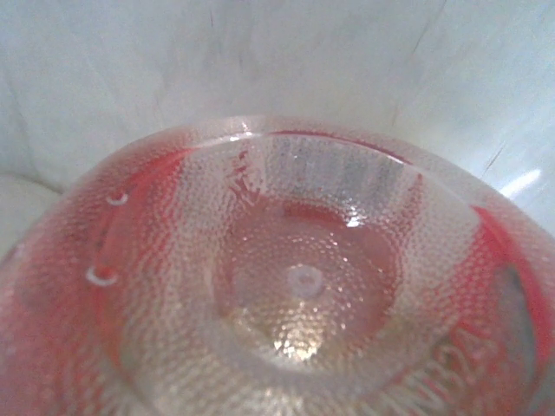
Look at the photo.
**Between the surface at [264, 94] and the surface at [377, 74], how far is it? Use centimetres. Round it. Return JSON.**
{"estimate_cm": 4}

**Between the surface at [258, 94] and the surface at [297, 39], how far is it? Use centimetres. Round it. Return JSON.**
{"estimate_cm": 3}

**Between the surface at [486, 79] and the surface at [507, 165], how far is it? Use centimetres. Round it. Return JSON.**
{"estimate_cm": 3}

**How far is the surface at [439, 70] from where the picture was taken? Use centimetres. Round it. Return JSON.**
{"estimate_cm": 12}

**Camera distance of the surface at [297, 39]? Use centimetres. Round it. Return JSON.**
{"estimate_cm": 13}

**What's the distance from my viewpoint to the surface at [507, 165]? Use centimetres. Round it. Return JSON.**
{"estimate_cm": 12}

